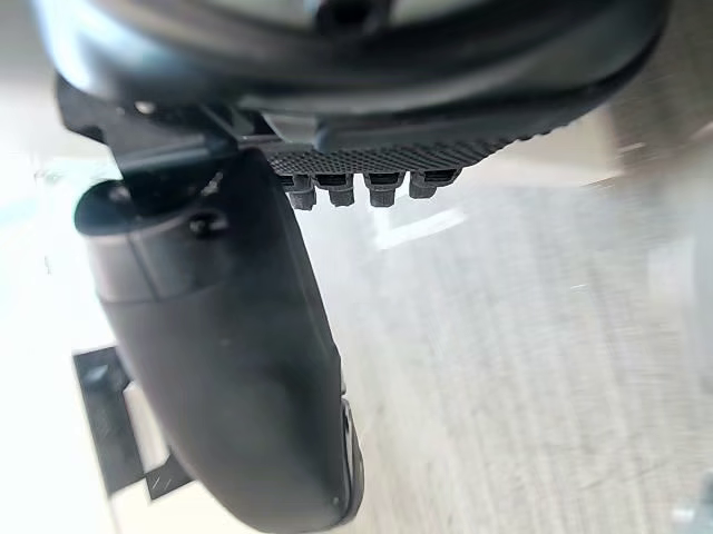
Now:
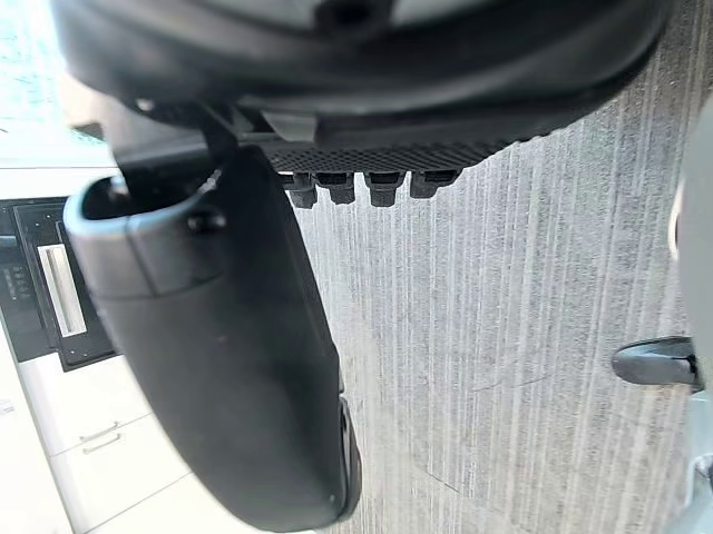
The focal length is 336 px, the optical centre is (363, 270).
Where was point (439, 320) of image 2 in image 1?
[517, 412]
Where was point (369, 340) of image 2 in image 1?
[444, 442]
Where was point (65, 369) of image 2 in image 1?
[147, 504]
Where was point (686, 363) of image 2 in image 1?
out of view
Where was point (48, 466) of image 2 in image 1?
out of view
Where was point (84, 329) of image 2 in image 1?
[164, 459]
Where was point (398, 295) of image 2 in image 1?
[465, 387]
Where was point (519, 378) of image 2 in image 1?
[629, 473]
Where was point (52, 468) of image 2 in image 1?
out of view
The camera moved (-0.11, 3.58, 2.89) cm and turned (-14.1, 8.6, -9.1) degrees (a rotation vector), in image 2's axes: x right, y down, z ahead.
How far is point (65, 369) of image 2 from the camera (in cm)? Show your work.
Match in image 1: (147, 504)
Lens distortion: small
Without the rotation = (147, 504) rotated by (14.1, -8.6, 9.1) degrees = (72, 378)
Parallax in y = 378 - 369 = 9 px, too small to triangulate
Depth by eye ≈ 104.8 cm
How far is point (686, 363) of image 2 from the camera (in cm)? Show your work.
Match in image 1: out of view, so can't triangulate
Depth by eye ≈ 48.2 cm
